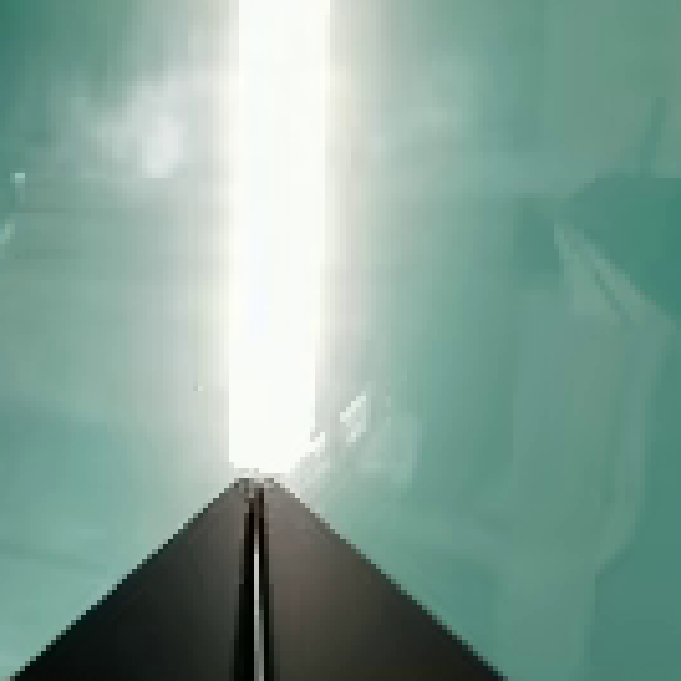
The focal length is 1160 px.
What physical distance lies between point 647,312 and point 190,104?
0.126 metres

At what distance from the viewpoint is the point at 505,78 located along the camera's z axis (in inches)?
11.11

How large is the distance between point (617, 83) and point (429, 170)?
0.155 ft

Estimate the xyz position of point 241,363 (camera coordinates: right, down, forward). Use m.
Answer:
(-0.027, 0.006, 0.319)

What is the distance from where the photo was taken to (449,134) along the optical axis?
0.289 metres

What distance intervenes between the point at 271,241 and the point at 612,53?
95mm

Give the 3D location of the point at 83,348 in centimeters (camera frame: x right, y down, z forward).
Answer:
(-7.4, 0.2, 33.2)

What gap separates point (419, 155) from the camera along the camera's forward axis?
0.292 meters

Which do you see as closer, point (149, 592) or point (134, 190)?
point (149, 592)

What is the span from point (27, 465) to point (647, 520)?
0.580 feet

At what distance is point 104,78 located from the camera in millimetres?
309

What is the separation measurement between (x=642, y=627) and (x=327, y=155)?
0.144 meters

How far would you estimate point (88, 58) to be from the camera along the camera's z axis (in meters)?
0.309

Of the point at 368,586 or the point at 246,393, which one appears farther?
the point at 246,393

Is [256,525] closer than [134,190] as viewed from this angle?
Yes

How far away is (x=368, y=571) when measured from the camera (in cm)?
13.3

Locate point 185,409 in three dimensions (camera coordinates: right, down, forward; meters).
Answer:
(-0.044, 0.020, 0.328)

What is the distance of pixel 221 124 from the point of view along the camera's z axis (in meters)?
0.304

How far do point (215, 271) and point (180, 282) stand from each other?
0.037 ft

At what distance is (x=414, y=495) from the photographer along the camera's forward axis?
316 mm

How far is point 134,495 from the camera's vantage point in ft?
1.115
